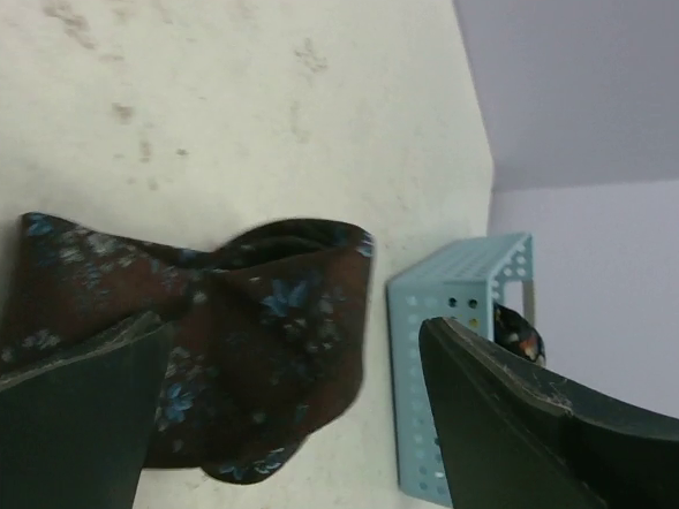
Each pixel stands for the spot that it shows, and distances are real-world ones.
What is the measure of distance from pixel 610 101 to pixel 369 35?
1.547 ft

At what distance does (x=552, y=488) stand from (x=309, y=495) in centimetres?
26.4

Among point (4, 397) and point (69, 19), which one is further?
point (69, 19)

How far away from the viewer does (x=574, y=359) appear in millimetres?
711

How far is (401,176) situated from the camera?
459mm

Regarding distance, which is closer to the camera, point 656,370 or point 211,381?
point 211,381

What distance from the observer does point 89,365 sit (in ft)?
0.302

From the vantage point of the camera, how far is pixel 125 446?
0.356 feet

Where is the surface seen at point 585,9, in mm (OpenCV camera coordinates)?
(288, -289, 611)

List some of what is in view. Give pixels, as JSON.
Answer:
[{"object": "tie", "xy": [278, 288]}]

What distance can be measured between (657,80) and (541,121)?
0.489 ft

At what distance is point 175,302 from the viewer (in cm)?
14.8

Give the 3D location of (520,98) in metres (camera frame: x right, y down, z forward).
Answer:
(0.259, -0.225, 0.742)

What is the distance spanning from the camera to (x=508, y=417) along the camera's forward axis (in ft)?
0.285

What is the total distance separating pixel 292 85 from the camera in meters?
0.293

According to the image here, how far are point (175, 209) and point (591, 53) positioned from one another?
2.096 feet

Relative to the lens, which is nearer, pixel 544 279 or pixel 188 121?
pixel 188 121

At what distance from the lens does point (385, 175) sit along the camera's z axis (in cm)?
42.1
